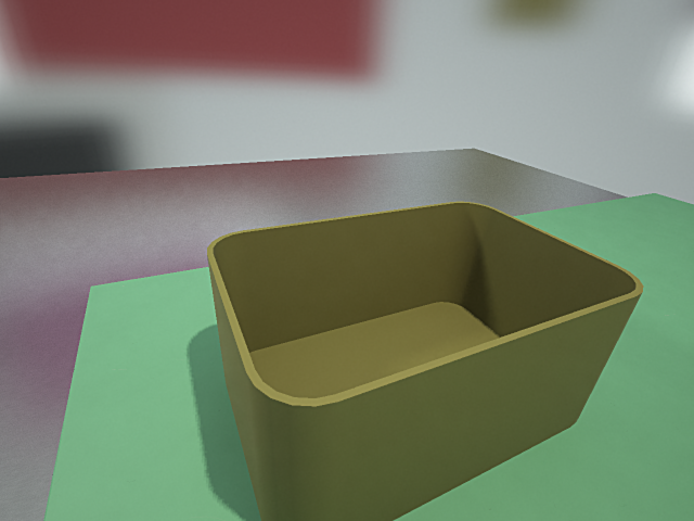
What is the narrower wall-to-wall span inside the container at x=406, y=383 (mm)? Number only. 262
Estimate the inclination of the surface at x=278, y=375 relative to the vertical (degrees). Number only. 90
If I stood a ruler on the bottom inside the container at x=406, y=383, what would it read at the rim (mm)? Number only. 183
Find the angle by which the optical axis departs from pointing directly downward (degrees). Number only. 61
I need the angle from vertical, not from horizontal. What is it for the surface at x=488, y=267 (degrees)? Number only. 0
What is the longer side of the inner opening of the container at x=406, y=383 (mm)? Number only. 397
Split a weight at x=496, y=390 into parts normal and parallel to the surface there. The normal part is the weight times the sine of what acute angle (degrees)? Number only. 0
